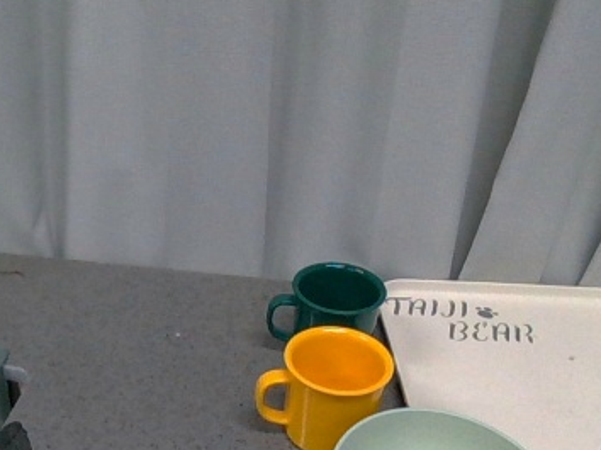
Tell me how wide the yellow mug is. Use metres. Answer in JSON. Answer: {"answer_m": 0.091}
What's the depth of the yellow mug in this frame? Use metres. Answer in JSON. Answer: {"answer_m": 0.506}
